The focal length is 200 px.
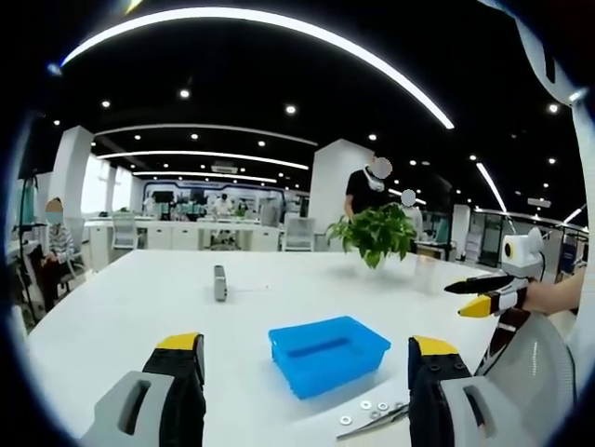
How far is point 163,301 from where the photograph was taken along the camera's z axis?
0.388 metres

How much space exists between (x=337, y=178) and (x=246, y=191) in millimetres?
2955

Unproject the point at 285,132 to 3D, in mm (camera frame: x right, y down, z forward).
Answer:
(-450, -2152, 3415)

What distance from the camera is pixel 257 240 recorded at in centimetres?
276.6

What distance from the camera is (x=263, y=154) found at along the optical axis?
4.679m

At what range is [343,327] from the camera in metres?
0.353

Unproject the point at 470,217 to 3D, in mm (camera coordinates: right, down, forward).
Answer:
(4415, -676, 3972)

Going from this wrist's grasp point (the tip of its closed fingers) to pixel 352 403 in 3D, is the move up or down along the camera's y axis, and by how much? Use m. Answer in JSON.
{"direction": "down", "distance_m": 0.161}

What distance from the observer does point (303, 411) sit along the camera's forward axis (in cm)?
18.2

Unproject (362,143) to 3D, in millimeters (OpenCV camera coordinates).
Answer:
(1051, -1935, 3422)

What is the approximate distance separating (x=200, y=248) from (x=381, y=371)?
113.09 inches

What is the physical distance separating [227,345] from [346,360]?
21.3cm

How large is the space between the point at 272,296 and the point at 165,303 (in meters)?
0.307

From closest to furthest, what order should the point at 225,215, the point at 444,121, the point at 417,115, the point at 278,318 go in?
the point at 278,318, the point at 444,121, the point at 417,115, the point at 225,215

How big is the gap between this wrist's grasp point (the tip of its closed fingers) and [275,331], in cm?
20.1

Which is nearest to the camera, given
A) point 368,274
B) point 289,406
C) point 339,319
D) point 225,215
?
point 289,406

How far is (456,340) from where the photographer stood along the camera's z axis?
1.057ft

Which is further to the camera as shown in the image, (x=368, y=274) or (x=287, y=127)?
(x=287, y=127)

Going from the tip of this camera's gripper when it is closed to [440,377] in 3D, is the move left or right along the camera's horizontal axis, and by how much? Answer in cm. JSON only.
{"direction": "right", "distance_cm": 5.2}

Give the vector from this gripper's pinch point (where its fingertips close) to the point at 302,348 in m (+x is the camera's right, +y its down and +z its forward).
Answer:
(-0.014, 0.130, 0.197)

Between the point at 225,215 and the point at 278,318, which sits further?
the point at 225,215

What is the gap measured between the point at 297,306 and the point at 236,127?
3.732 metres

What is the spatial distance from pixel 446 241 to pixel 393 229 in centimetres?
129.2

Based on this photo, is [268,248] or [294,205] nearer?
[268,248]

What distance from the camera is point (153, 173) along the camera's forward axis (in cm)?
455.5

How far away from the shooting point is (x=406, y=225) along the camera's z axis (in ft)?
2.429

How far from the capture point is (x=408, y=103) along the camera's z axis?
1940 millimetres
